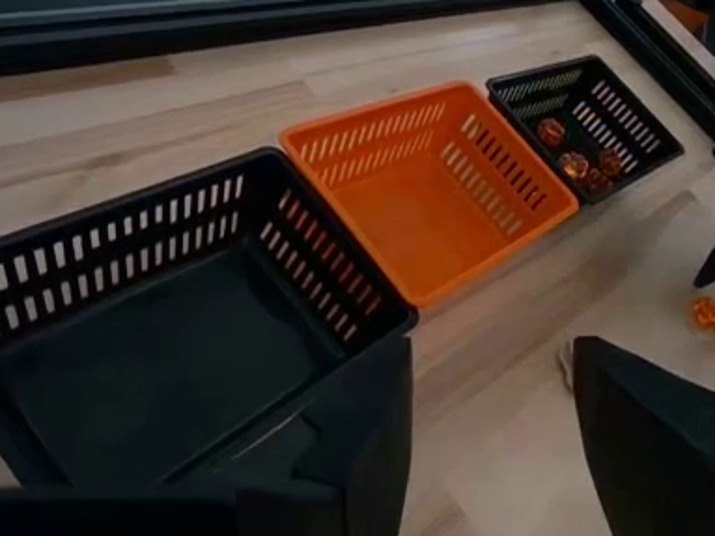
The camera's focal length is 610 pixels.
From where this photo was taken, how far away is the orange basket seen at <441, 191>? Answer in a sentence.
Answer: Judging by eye, the orange basket seen at <441, 191> is 0.410 metres from the camera.
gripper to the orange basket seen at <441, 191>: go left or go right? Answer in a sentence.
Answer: The side of the gripper that the orange basket seen at <441, 191> is on is the left.
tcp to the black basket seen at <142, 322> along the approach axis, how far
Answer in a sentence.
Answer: The approach-axis offset between the TCP and the black basket seen at <142, 322> is 0.151 metres.
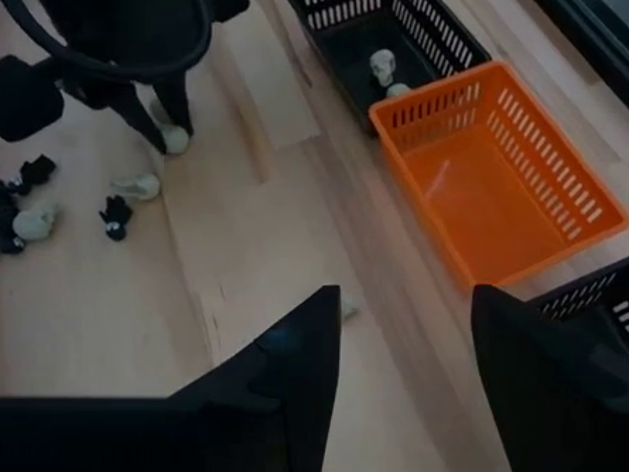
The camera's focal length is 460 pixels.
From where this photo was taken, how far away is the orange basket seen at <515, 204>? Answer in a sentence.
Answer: Judging by eye, the orange basket seen at <515, 204> is 0.352 metres from the camera.
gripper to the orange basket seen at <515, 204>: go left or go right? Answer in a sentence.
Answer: The side of the gripper that the orange basket seen at <515, 204> is on is the right.
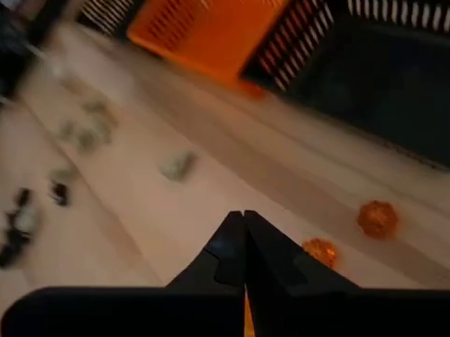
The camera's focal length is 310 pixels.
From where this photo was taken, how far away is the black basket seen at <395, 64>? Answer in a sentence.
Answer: Judging by eye, the black basket seen at <395, 64> is 0.217 metres from the camera.
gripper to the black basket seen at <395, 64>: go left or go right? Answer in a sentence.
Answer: The side of the gripper that the black basket seen at <395, 64> is on is the right.
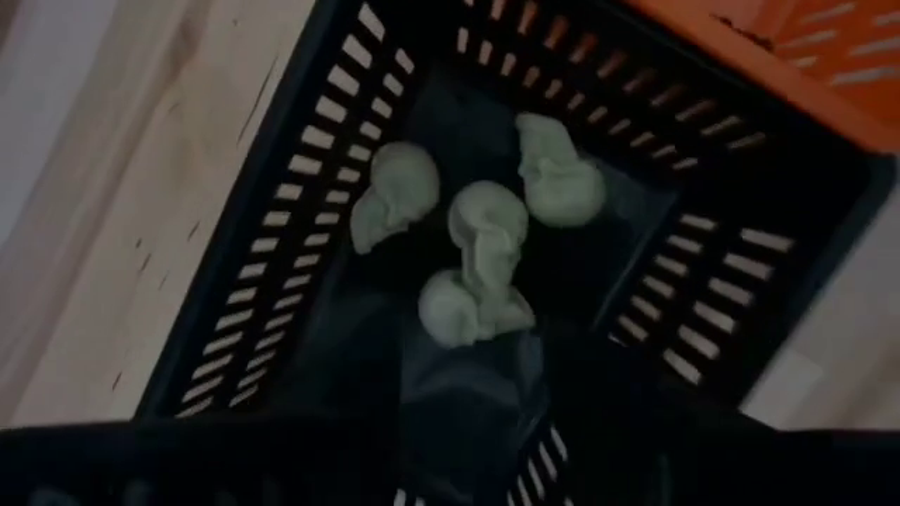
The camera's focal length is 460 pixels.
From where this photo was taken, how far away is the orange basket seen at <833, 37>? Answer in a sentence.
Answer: Judging by eye, the orange basket seen at <833, 37> is 0.107 metres from the camera.
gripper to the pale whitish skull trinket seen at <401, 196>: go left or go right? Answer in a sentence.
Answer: The side of the gripper that the pale whitish skull trinket seen at <401, 196> is on is the left.
